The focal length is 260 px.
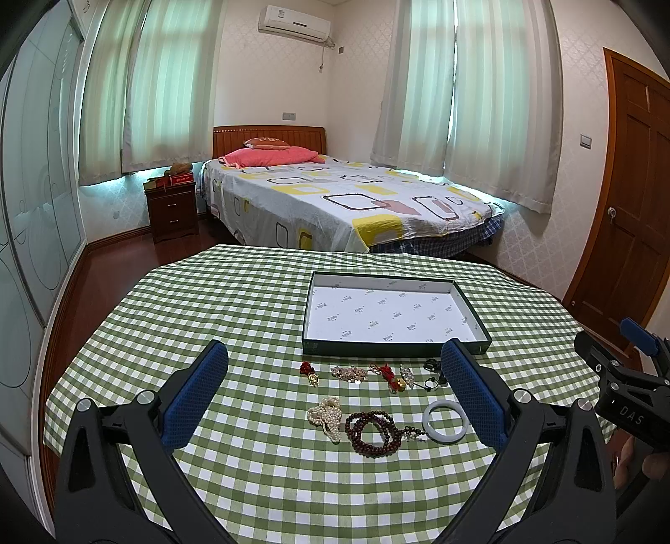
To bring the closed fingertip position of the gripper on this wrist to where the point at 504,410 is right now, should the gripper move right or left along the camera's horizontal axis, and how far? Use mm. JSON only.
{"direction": "right", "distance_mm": 56}

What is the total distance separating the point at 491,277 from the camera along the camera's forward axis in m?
0.716

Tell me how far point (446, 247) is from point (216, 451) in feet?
4.026

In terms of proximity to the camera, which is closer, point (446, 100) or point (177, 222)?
point (446, 100)

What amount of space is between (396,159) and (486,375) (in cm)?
235.8

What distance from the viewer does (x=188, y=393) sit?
74mm

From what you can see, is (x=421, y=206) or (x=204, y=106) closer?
(x=421, y=206)

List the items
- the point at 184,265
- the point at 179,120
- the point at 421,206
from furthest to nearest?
the point at 179,120, the point at 421,206, the point at 184,265

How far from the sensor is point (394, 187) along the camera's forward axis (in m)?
1.452

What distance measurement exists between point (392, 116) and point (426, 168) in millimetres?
607

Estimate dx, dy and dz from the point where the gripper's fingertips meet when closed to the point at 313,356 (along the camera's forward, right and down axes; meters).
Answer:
(0.264, -0.035, 0.103)

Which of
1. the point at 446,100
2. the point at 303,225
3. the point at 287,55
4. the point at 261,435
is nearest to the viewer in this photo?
the point at 261,435

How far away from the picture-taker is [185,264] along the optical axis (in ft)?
2.019

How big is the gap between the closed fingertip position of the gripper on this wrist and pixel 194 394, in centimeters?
7.5

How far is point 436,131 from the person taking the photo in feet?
5.704

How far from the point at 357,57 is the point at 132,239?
3.015m

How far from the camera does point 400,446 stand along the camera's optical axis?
0.259 m

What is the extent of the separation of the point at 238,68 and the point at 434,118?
1.993m

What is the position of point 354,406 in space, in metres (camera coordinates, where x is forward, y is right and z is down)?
(0.315, 0.026, 0.186)

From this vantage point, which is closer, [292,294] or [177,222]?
[292,294]

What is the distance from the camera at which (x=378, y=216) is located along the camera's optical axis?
0.857 metres

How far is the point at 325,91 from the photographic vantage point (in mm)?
2631

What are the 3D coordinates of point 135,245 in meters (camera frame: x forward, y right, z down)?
(1.816, -1.805, -0.226)

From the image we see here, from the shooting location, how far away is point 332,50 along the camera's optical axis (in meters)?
2.333

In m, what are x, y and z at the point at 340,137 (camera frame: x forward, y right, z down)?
(2.732, 0.058, -1.545)

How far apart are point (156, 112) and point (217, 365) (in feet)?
8.518

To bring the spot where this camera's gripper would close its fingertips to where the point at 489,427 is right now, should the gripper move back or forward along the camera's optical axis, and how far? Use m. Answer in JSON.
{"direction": "back", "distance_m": 0.066}
